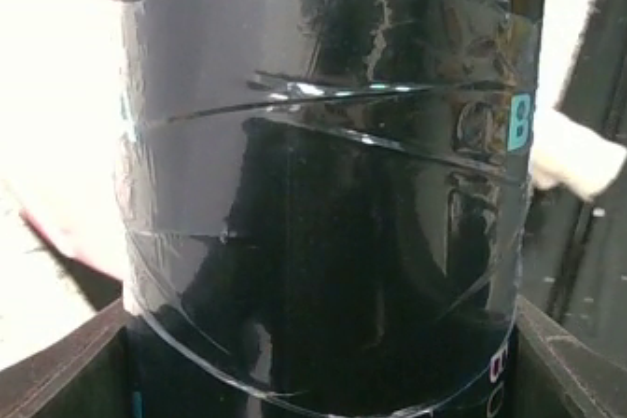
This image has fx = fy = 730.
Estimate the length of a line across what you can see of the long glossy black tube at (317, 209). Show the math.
Real size ≈ 6.1 cm
Edge pixels: (124, 211), (526, 207)
Size in pixels = √((526 - 124)² + (211 - 207)²) = 402 px
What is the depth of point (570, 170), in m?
0.343
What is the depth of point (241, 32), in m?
0.093
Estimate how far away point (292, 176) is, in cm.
9.4
